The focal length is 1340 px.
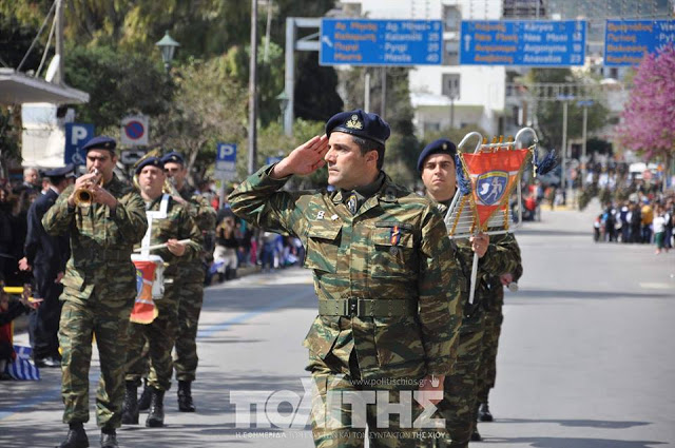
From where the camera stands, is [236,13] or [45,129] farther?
[236,13]

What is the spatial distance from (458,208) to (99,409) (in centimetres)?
277

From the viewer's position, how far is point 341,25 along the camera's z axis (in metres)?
42.0

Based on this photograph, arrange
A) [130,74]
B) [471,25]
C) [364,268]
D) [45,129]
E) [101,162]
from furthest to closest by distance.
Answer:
1. [471,25]
2. [130,74]
3. [45,129]
4. [101,162]
5. [364,268]

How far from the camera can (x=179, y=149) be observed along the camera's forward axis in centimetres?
3638

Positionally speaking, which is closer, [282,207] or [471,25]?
[282,207]

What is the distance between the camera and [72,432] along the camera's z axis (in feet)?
28.5

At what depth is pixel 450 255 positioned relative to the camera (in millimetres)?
5883

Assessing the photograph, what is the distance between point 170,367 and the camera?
10.2 metres

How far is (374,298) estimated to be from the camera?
5.76 m

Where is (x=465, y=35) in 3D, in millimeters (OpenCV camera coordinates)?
(4079, -6010, 42688)

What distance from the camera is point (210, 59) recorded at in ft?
150

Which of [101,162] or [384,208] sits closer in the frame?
[384,208]

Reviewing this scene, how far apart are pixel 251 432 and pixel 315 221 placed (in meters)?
4.09

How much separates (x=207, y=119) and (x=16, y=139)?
16.6 m

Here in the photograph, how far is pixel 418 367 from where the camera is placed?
5793 mm

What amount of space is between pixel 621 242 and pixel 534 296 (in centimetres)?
2692

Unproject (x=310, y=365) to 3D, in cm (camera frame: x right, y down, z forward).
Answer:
(-12, 62, 586)

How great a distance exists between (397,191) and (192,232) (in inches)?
181

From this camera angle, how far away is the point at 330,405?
225 inches

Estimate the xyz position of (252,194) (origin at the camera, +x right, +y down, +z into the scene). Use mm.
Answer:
(-390, -136, 6156)

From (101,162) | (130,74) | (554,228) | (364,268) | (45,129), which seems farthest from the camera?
(554,228)

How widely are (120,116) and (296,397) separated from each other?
2030 centimetres
